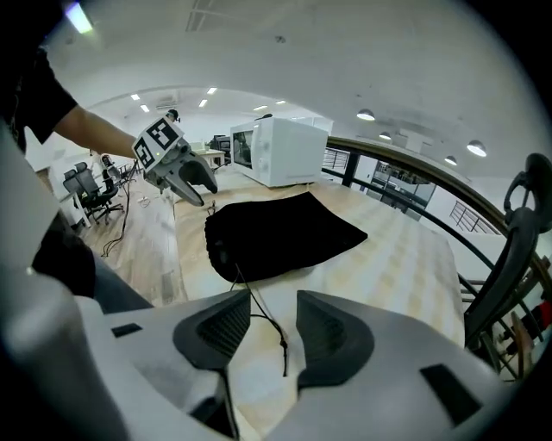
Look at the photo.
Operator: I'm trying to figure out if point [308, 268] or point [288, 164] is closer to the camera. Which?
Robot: Point [308, 268] is closer.
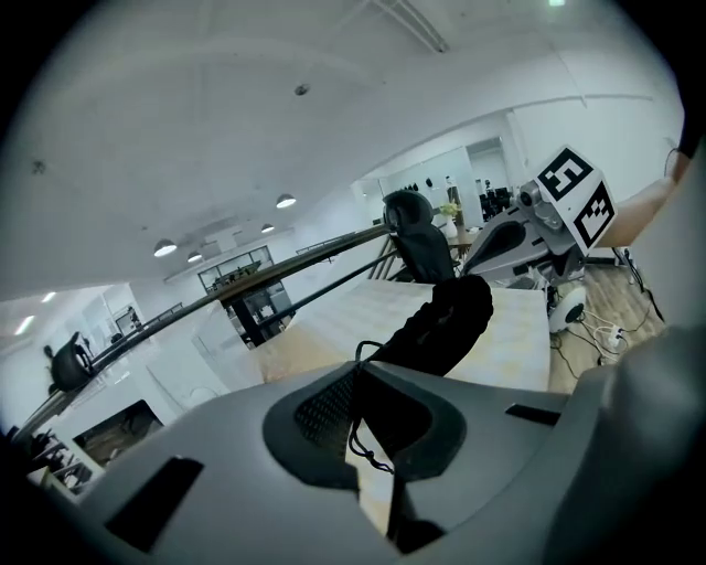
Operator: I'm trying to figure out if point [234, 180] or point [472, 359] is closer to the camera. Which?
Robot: Point [472, 359] is closer.
